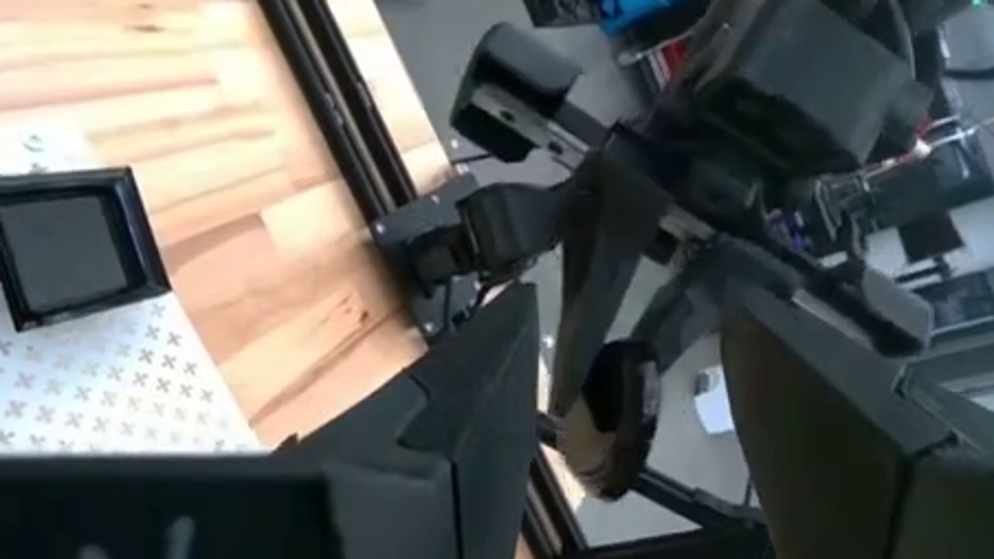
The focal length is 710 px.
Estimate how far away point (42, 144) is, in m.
0.321
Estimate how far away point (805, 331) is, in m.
0.086
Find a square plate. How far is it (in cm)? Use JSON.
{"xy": [67, 240], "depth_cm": 30.0}
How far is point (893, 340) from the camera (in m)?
0.236
